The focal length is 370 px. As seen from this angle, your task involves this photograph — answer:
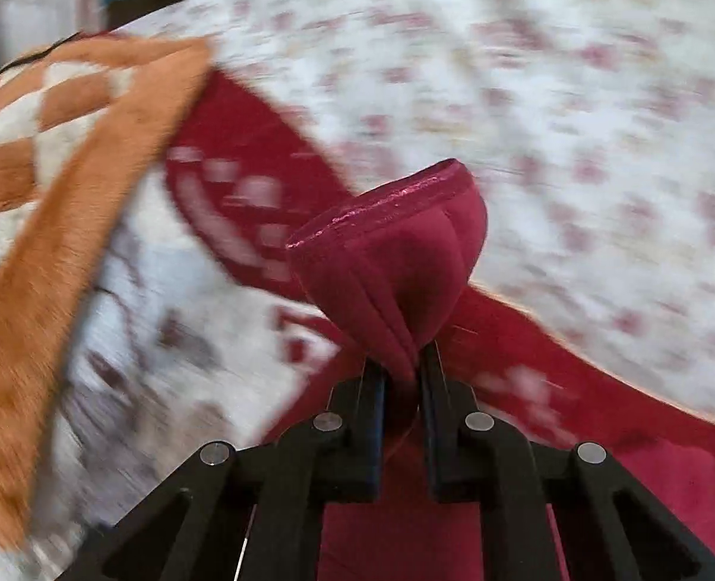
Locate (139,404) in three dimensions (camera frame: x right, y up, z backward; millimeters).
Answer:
(-126, -66, -176)

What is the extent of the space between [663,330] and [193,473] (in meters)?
0.365

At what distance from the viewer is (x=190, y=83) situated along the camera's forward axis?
8.51 inches

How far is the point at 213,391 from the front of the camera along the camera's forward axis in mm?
212

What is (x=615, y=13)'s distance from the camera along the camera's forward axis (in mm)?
189

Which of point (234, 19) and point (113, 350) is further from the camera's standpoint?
point (234, 19)

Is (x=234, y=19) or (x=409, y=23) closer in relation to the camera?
(x=409, y=23)

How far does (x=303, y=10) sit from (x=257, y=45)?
0.063m

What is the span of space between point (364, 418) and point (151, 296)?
6.05 inches

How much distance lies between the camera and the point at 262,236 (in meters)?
0.234

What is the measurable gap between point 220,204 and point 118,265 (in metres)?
0.076

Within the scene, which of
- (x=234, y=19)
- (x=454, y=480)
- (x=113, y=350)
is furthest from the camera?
(x=234, y=19)

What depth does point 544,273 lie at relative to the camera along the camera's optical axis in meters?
0.284

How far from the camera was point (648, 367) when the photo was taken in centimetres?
26.9

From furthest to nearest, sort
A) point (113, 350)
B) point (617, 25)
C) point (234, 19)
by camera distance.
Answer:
1. point (234, 19)
2. point (617, 25)
3. point (113, 350)

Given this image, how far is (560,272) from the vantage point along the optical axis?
27.7 cm

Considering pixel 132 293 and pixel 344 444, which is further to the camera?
pixel 132 293

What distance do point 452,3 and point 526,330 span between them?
0.298 meters

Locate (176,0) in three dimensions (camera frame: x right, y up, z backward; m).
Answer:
(-0.299, 0.433, -0.379)

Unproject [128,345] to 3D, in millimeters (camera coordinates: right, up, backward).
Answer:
(-125, -31, -169)

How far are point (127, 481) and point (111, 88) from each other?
263 millimetres

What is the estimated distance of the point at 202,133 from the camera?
8.56 inches

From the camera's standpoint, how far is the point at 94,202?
16.5 cm
